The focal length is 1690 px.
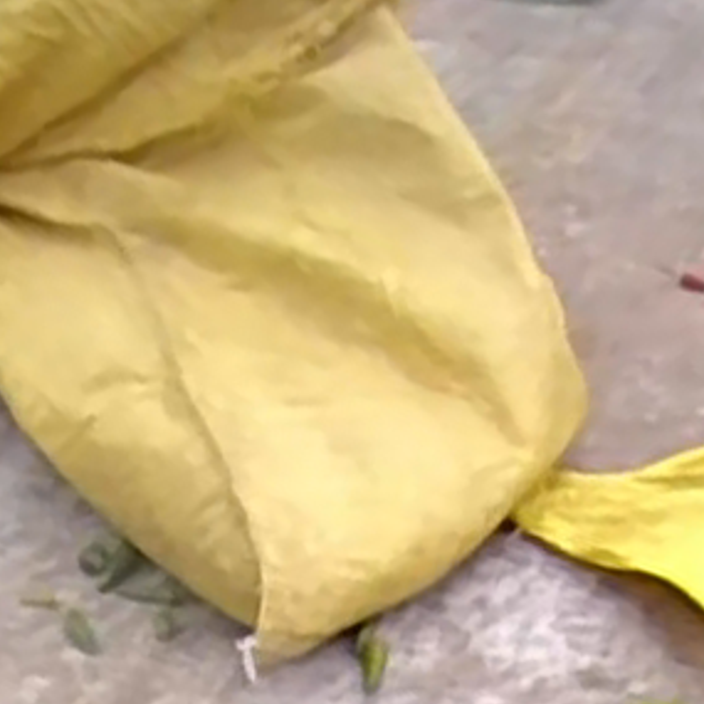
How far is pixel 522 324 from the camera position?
3.031ft

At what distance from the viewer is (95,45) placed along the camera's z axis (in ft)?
3.02

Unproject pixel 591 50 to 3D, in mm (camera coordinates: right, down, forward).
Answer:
(208, -263, 1514)

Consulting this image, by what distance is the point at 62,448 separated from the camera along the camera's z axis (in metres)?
0.83

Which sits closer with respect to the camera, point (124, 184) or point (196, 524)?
point (196, 524)

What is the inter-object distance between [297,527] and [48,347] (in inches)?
7.18

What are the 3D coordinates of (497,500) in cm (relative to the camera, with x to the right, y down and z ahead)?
(7.4, 7.6, 86.5)

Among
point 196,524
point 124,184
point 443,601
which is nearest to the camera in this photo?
point 196,524

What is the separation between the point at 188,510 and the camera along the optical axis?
77.4 centimetres

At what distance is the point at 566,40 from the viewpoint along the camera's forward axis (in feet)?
5.00

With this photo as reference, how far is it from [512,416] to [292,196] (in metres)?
0.18

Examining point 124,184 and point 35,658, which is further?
point 124,184

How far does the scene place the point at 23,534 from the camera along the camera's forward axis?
2.853ft

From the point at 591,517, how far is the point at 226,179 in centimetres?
27.7

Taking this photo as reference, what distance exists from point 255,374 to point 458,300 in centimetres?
12.3

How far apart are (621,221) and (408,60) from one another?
1.112 ft

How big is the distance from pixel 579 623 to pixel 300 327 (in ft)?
0.71

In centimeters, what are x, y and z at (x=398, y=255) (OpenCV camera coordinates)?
(2.5, -5.3, 93.6)

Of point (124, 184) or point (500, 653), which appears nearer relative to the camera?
point (500, 653)

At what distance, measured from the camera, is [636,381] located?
106.1 centimetres

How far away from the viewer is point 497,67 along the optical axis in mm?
1479

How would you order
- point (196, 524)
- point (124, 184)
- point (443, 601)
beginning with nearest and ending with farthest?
point (196, 524), point (443, 601), point (124, 184)

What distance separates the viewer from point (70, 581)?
83.2 centimetres
